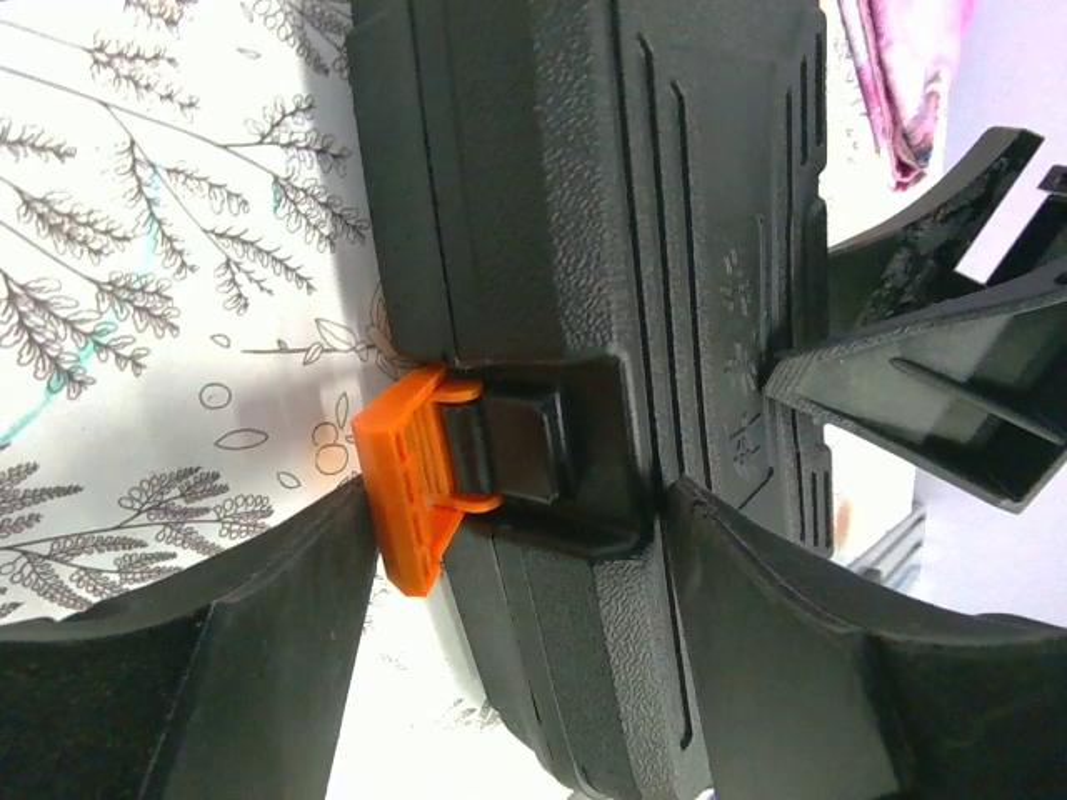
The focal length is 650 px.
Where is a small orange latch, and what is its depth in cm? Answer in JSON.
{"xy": [402, 440], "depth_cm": 12.9}
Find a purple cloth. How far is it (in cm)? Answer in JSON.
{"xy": [906, 42], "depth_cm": 41.3}
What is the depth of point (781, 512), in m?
0.205
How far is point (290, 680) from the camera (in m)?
0.091
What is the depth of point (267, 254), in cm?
14.1
